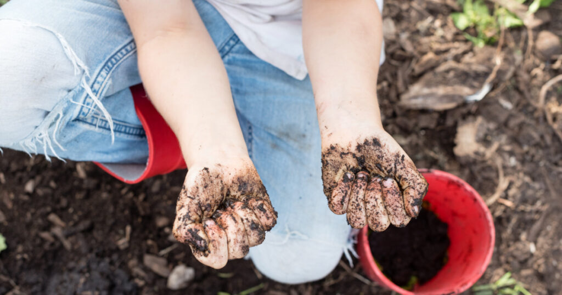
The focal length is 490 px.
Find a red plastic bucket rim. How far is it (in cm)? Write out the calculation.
Position in the image: (406, 292)
Endpoints: (361, 266), (489, 211)
Size in pixels = sqrt((489 - 361)^2 + (266 - 211)^2) = 139 px
Physical size: about 14.7 cm
Distance = focal length * physical size / size in pixels = 490 * 14.7 / 139 = 51.8 cm
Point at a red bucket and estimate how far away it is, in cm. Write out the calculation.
Position in the image: (459, 233)
Endpoints: (399, 293), (482, 198)
Size in pixels = sqrt((482 - 399)^2 + (293 - 198)^2) = 126 px
Physical size: about 14.3 cm
Distance = focal length * physical size / size in pixels = 490 * 14.3 / 126 = 55.6 cm
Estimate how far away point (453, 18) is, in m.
0.68
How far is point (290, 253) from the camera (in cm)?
54.8
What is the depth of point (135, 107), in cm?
49.3
